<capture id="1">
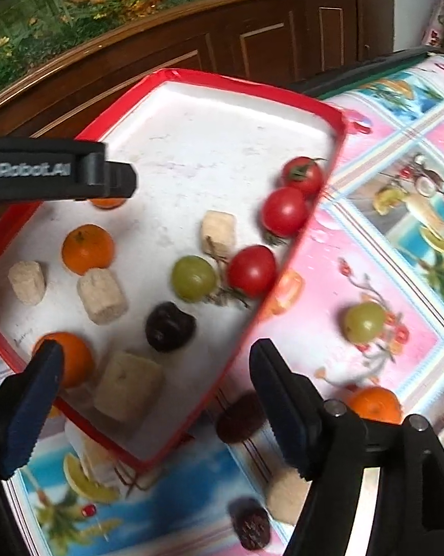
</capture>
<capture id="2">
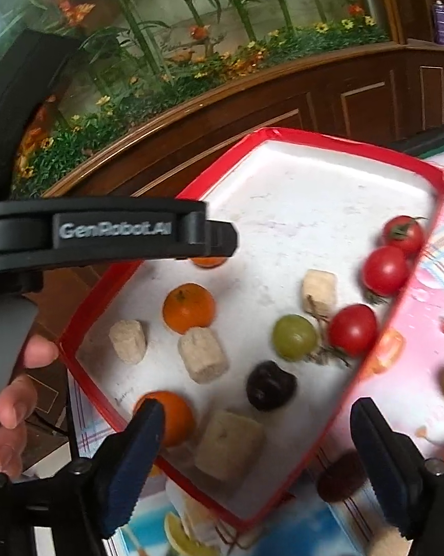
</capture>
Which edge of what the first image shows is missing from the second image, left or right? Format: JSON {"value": "right"}
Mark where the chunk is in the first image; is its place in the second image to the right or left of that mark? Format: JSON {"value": "right"}
